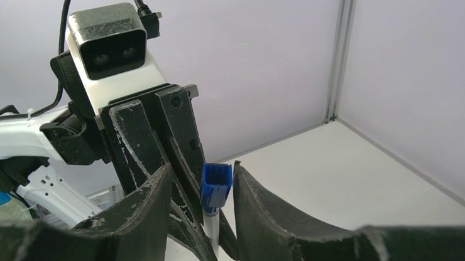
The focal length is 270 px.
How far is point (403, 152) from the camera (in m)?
0.756
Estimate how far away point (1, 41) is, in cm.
54.7
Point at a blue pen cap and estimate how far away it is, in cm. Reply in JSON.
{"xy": [217, 176], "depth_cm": 13.8}
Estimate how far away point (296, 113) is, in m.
0.938
